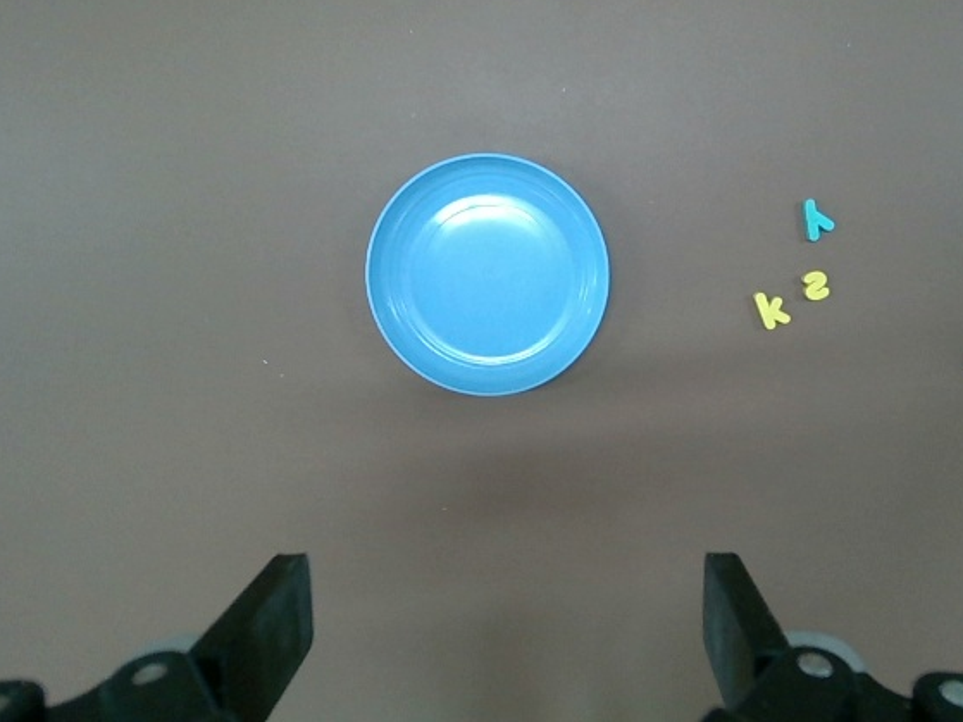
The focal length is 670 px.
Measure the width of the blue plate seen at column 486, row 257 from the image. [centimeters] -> 19.7 centimeters
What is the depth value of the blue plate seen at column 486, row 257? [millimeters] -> 559 millimeters
